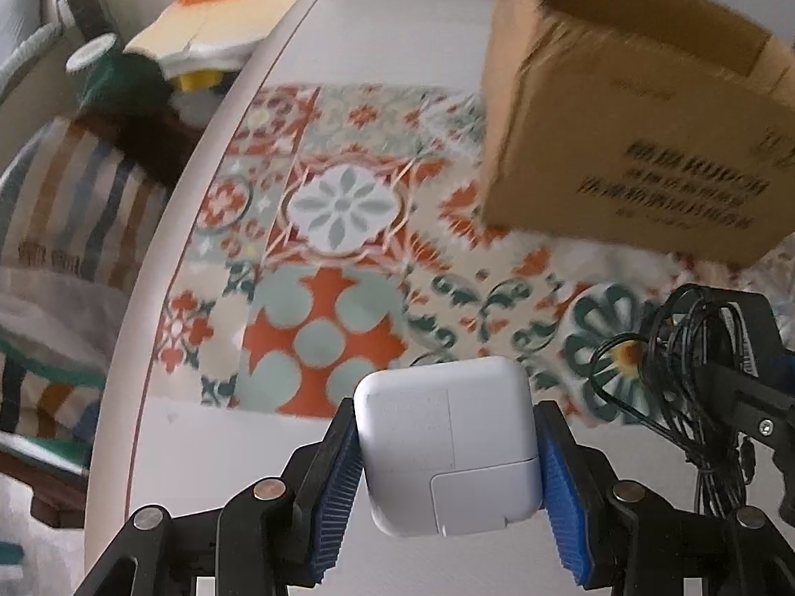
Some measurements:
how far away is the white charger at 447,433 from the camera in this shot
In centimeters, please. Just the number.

9.8

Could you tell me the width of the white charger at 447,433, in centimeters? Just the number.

4.2

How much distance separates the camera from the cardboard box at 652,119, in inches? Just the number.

7.2

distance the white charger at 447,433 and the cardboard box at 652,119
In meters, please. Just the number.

0.179

